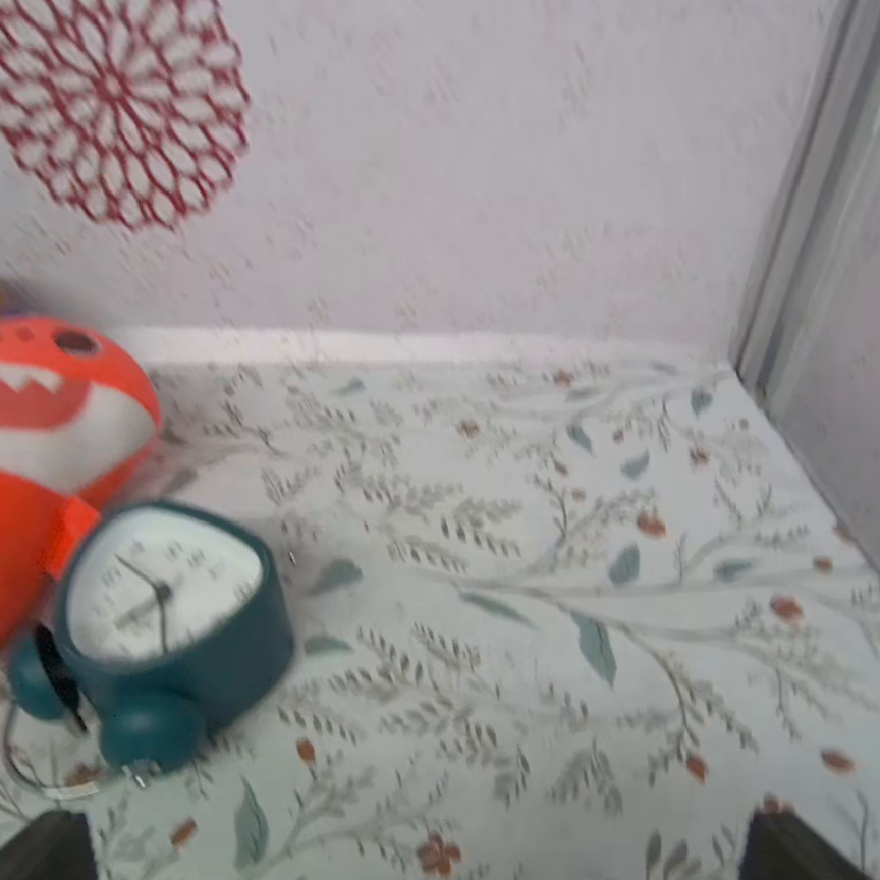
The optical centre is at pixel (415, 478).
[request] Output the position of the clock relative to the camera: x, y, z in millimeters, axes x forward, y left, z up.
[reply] (265, 98, -64)
